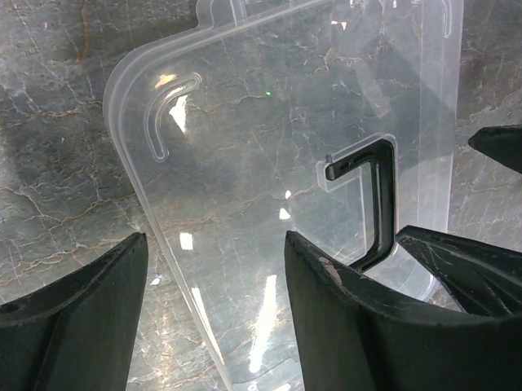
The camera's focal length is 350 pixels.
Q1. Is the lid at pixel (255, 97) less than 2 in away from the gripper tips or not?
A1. No

